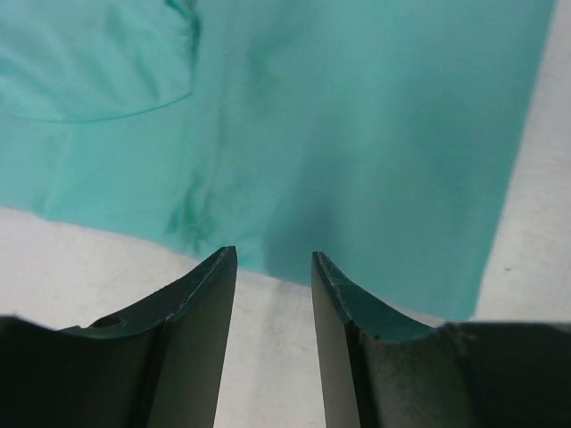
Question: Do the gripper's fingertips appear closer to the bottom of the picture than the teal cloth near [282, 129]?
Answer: Yes.

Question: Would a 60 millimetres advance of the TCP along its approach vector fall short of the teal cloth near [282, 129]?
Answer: Yes.

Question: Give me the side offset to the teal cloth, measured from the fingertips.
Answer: 3 millimetres right.

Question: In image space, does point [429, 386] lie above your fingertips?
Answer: No.

